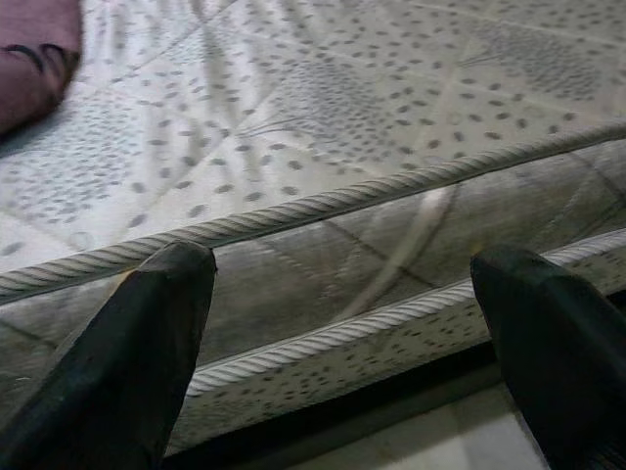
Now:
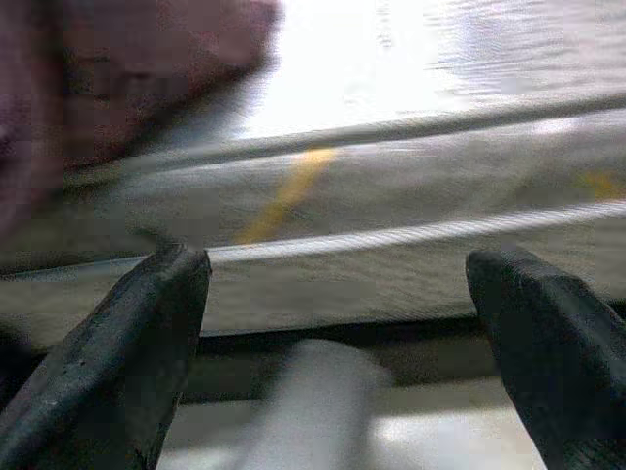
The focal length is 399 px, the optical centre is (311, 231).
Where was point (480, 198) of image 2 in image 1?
[363, 299]
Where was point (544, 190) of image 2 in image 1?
[429, 277]
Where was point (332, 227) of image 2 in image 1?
hidden
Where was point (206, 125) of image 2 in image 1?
out of view
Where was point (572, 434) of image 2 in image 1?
on the gripper
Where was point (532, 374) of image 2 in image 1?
on the gripper
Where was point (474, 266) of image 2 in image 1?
on the gripper
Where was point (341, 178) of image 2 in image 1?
hidden
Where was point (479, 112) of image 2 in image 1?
[347, 199]
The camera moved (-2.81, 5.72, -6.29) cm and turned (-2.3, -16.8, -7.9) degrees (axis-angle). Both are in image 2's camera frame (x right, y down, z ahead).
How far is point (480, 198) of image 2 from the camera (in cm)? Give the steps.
Same point in image 1: (363, 299)
Lens distortion: small
Corrected for the turn = (363, 299) rotated by (2.3, 16.8, 7.9) degrees = (479, 303)
Parallax in y = 303 - 198 = 105 px
Pixels from centre = 303 - 231 = 72 px
Depth = (focal length · move down - pixels from centre · move ahead) / parallax = (399 · 5.72 - 72 · (-6.29)) / 105 = (2282.28 - (-452.88)) / 105 = 2735.16 / 105 = 26.0 cm
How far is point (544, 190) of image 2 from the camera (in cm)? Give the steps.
Same point in image 1: (429, 277)
Lens distortion: small
Corrected for the turn = (429, 277) rotated by (2.3, 16.8, 7.9) degrees = (563, 293)
Parallax in y = 293 - 190 = 103 px
Pixels from centre = 293 - 231 = 62 px
Depth = (focal length · move down - pixels from centre · move ahead) / parallax = (399 · 5.72 - 62 · (-6.29)) / 103 = (2282.28 - (-389.98)) / 103 = 2672.26 / 103 = 25.9 cm
